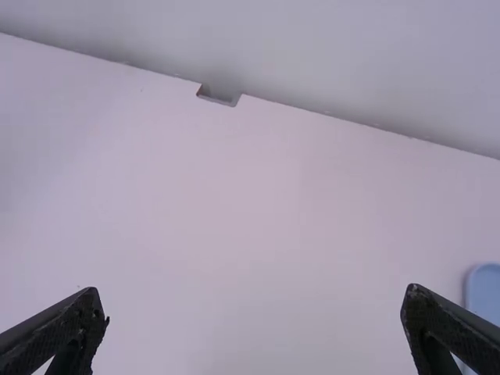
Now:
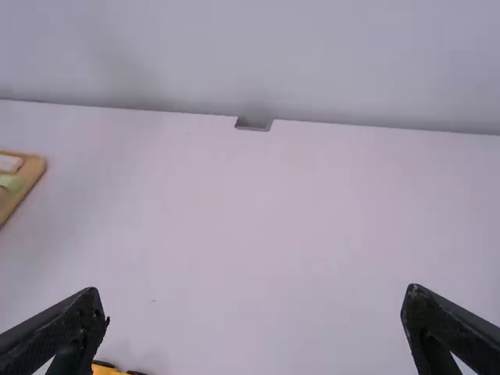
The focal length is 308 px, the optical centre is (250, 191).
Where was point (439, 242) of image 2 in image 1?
[399, 251]
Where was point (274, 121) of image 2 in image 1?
[241, 96]
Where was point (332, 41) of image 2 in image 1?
[322, 17]
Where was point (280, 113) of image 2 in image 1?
[249, 89]
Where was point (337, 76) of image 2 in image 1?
[319, 59]
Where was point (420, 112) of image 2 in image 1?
[393, 114]
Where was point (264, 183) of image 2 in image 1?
[224, 165]
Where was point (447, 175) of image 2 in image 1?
[412, 182]
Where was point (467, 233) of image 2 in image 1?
[425, 244]
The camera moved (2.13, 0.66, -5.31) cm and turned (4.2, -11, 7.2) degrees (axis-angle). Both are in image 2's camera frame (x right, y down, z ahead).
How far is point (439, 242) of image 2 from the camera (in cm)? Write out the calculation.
In image 1: (399, 251)
Lens distortion: small
Corrected for the turn = (399, 251) rotated by (-4.2, 11, -7.2) degrees = (493, 258)
Parallax in x = 493 − 439 = 54 px
Pixels from centre = 493 − 250 = 243 px
Depth = (focal length × move right − pixels from centre × move ahead) ÷ parallax = (308 × 2.13 − 243 × (-5.31)) ÷ 54 = (656.04 − (-1290.33)) ÷ 54 = 1946.37 ÷ 54 = 36.0 cm
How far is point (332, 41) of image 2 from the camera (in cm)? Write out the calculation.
In image 1: (322, 17)
Lens distortion: small
Corrected for the turn = (322, 17) rotated by (-4.2, 11, -7.2) degrees = (362, 25)
Parallax in x = 362 − 332 = 30 px
Pixels from centre = 362 − 250 = 112 px
Depth = (focal length × move right − pixels from centre × move ahead) ÷ parallax = (308 × 2.13 − 112 × (-5.31)) ÷ 30 = (656.04 − (-594.72)) ÷ 30 = 1250.76 ÷ 30 = 41.7 cm
